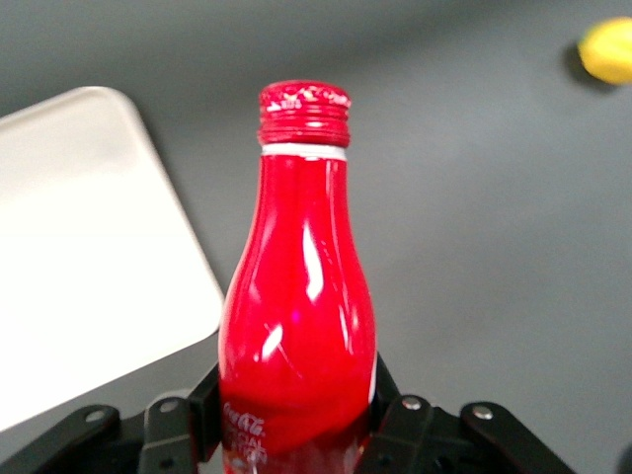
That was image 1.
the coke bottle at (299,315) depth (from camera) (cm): 10.4
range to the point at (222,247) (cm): 39.8
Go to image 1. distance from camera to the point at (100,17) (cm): 37.2
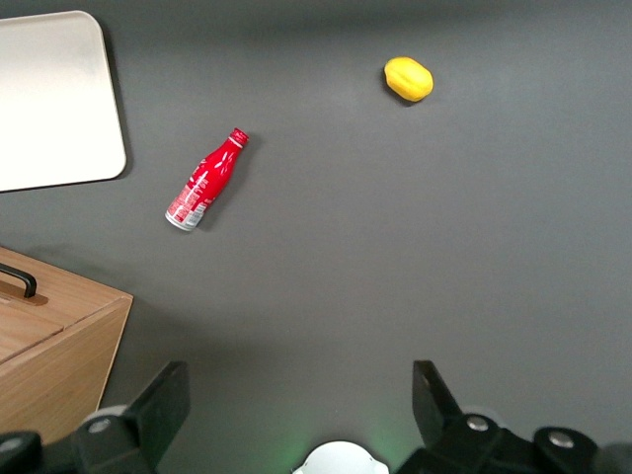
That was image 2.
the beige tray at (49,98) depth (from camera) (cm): 63.3
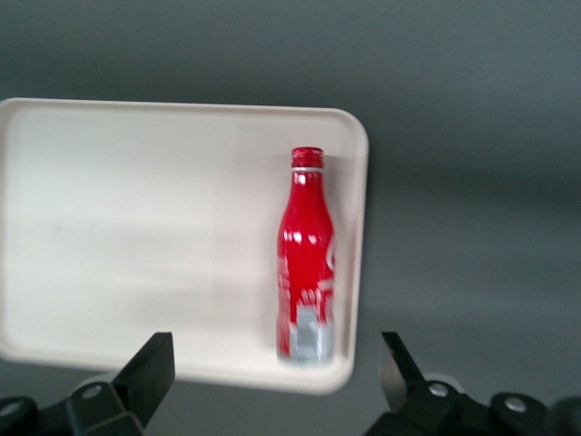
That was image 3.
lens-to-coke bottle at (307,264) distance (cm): 31.0
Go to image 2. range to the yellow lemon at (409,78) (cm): 58.3
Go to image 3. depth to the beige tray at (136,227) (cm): 36.0
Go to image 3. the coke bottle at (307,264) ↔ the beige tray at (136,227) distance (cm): 18.4
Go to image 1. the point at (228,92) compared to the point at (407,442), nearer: point at (407,442)
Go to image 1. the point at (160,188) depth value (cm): 38.7
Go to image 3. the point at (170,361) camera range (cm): 13.8
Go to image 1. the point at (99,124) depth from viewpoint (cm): 37.7
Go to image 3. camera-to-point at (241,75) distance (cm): 35.1
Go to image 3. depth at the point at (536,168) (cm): 33.4
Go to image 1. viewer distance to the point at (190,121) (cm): 38.7
